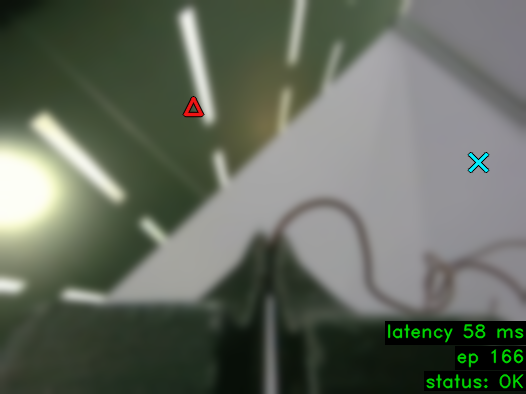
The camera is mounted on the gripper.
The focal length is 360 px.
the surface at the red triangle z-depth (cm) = 102
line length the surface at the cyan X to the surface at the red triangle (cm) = 76
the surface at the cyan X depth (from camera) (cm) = 80
